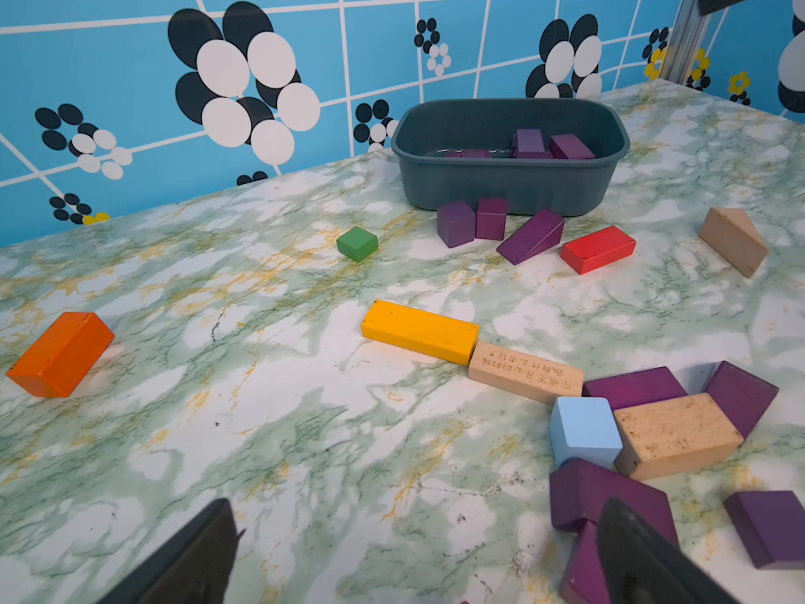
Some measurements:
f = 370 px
In the depth comparison of the purple brick located at 778,533 and the yellow bar, the closer one is the purple brick.
The breadth of the yellow bar is about three centimetres.
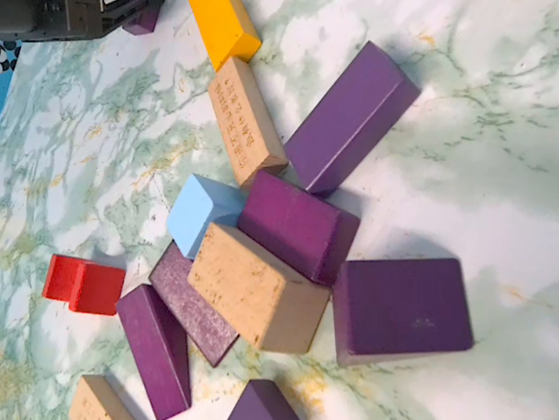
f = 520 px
The breadth of the tan block located at 261,296 is about three centimetres.
